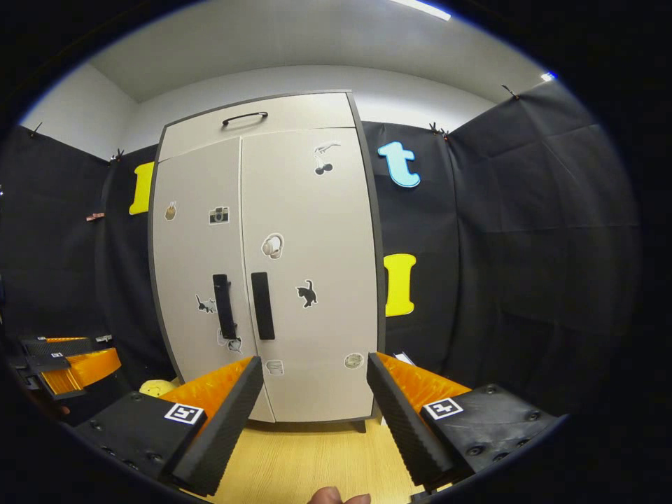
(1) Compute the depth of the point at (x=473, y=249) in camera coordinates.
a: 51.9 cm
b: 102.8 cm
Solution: b
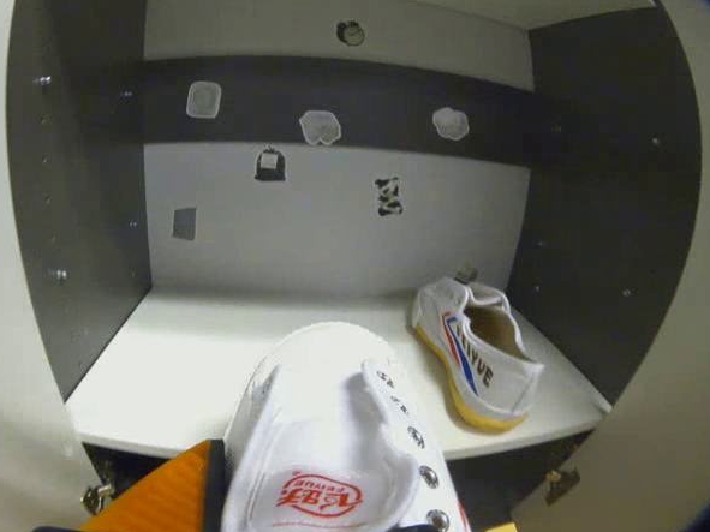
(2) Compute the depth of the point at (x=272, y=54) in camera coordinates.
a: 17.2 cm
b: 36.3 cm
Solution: b
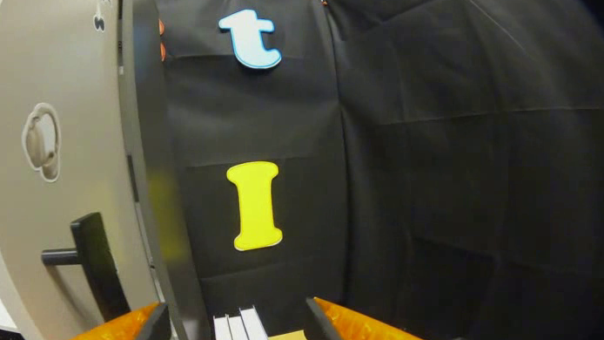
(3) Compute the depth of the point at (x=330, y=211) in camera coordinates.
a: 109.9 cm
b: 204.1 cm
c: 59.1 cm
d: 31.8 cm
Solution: a
